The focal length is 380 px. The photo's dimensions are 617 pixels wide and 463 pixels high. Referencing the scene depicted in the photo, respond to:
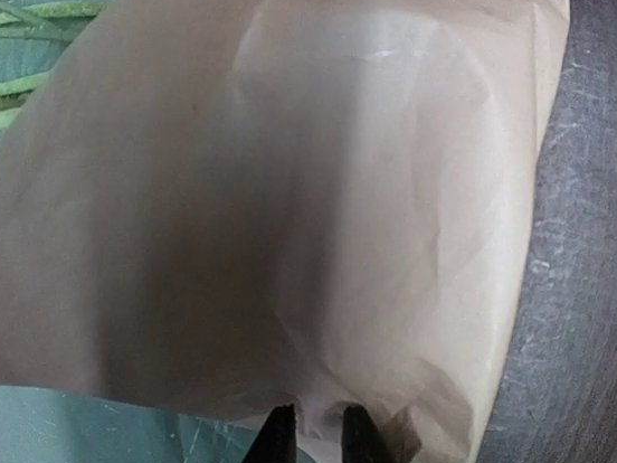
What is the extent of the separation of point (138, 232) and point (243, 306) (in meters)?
0.04

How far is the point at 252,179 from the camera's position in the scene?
10.4cm

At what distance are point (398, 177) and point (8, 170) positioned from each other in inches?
6.37

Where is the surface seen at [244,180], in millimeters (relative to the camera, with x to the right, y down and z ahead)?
(-18, -14, 105)

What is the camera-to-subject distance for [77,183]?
123 millimetres

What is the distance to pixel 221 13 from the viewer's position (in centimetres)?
9.9

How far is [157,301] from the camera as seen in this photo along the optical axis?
122mm

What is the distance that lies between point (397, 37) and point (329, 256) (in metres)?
0.06

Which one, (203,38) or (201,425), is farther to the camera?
(201,425)

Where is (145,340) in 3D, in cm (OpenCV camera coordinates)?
(-6.0, 4.0, 12.6)

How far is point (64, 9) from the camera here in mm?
119

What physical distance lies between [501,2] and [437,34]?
0.066 feet

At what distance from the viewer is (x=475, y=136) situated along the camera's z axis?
8.6cm

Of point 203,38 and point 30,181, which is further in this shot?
point 30,181

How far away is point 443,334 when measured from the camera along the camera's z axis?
9.3cm

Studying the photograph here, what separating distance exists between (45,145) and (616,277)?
7.88 inches

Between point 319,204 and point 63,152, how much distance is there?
10.3 centimetres

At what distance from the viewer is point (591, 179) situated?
0.253 ft

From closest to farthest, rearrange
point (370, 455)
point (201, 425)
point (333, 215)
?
point (370, 455) → point (333, 215) → point (201, 425)

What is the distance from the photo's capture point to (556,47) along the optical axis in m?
0.07

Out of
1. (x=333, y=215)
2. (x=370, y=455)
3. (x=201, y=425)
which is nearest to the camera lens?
(x=370, y=455)

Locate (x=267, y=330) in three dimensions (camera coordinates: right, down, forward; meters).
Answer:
(-0.012, 0.029, 0.109)

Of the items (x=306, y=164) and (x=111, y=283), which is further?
(x=111, y=283)
